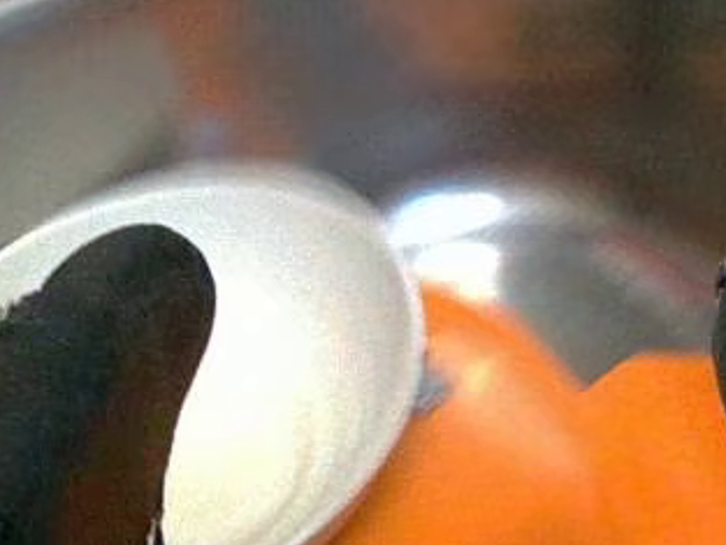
Determine whether the spot at pixel x=28, y=17 is located at a distance greater than 49 centimetres from the camera.
No
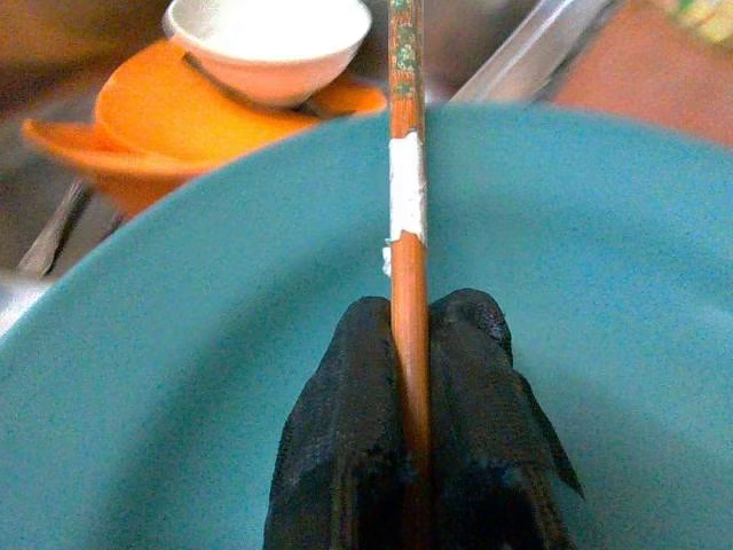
Determine whether the spot at pixel x=147, y=458 is located at a distance greater than 20 centimetres from the camera.
No
